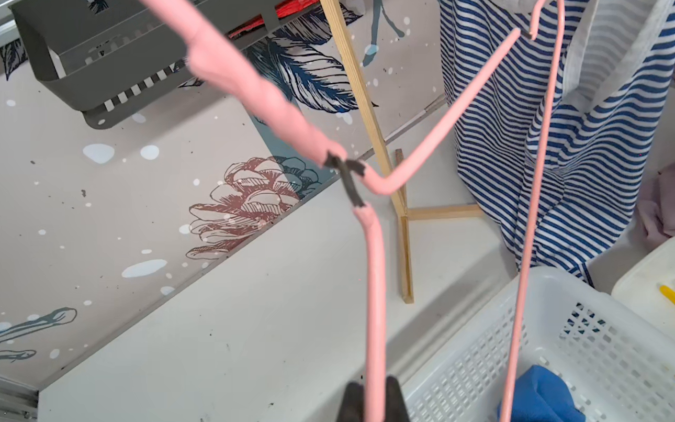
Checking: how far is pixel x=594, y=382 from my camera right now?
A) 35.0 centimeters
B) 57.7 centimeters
A

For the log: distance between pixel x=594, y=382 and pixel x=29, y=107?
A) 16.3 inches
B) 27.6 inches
B

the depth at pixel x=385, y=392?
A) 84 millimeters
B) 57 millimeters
A

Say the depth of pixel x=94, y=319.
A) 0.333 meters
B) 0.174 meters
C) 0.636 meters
C

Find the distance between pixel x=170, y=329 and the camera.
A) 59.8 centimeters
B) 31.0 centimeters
A

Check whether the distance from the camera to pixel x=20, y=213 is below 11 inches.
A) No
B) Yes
A

